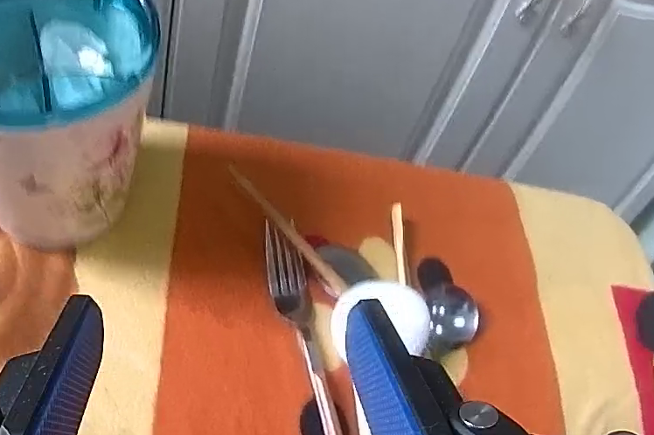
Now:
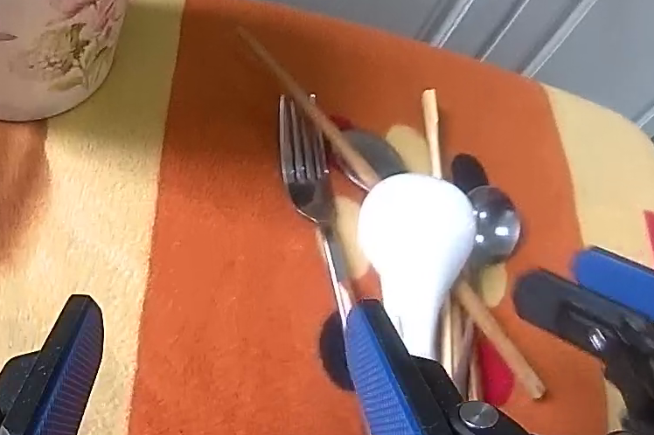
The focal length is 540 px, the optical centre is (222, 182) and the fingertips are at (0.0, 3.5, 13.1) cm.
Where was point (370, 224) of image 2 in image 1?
[340, 324]
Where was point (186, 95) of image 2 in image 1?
[189, 225]
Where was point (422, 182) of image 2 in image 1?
[386, 287]
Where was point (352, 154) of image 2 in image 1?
[325, 268]
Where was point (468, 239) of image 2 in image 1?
[427, 332]
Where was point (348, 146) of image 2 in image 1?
[321, 262]
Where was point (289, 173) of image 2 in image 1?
[274, 286]
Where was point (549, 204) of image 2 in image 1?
[511, 292]
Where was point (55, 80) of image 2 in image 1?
[82, 218]
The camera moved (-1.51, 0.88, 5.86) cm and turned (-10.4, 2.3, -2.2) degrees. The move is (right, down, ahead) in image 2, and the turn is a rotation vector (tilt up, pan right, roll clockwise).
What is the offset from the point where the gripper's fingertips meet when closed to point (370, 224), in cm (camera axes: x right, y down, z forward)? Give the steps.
Match in image 1: (340, 324)
Lens distortion: small
Corrected for the turn = (340, 324) rotated by (10.4, -2.3, 2.2) degrees = (311, 226)
Parallax in x = 311 - 370 = -59 px
Pixels from centre = 311 - 222 = 89 px
Depth = (focal length × move right - pixels from centre × move ahead) / parallax = (540 × (-1.51) - 89 × 5.86) / (-59) = (-815.4 - 521.54) / (-59) = -1336.94 / (-59) = 22.7 cm
Right of the camera ≈ 6.4 cm
Down from the camera ≈ 1.8 cm
From the fingertips = (right, down, depth) - fingertips = (6.4, 1.8, 22.7) - (0.0, 3.5, 13.1) = (6.4, -1.7, 9.6) cm
Would the fingertips close on that exact spot? no
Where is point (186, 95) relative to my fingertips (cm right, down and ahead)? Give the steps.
Match in image 1: (189, 225)
Lens distortion: small
Corrected for the turn = (189, 225) rotated by (10.4, -2.3, 2.2) degrees = (167, 125)
Parallax in y = 125 - 95 = 30 px
Pixels from centre = 125 - 182 = -57 px
Depth = (focal length × move down - pixels from centre × move ahead) / parallax = (540 × 0.88 - (-57) × 5.86) / 30 = (475.2 - (-334.02)) / 30 = 809.22 / 30 = 27.0 cm
Right of the camera = (x - centre x) × depth / focal length = (186 - 222) × 27.0 / 540 = -1.8 cm
Down from the camera = (y - centre y) × depth / focal length = (95 - 182) × 27.0 / 540 = -4.3 cm
From the fingertips = (right, down, depth) - fingertips = (-1.8, -4.3, 27.0) - (0.0, 3.5, 13.1) = (-1.8, -7.8, 13.9) cm
Would the fingertips close on that exact spot? no
